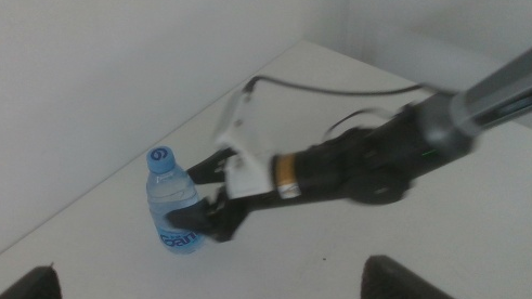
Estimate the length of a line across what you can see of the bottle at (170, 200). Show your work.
True size ≈ 5.8 cm
Edges: (149, 203), (197, 197)
Size in pixels = √((197 - 149)² + (203 - 197)²) = 48 px
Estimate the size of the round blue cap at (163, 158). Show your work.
True size ≈ 3.0 cm
Edges: (147, 164), (173, 155)
Size in pixels = √((173 - 147)² + (164 - 155)²) = 28 px
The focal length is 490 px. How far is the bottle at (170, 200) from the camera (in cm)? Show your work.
Depth = focal length · true size / size in pixels = 490 · 5.8 / 48 = 59.2 cm
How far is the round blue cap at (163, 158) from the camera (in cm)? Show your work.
Depth = focal length · true size / size in pixels = 490 · 3.0 / 28 = 52.5 cm
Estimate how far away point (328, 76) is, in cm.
85.6
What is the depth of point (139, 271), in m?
0.663
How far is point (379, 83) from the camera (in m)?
0.816
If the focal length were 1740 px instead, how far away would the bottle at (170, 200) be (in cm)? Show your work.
Depth = focal length · true size / size in pixels = 1740 · 5.8 / 48 = 210.2 cm
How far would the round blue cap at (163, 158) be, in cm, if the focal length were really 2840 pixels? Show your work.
Depth = focal length · true size / size in pixels = 2840 · 3.0 / 28 = 304.3 cm
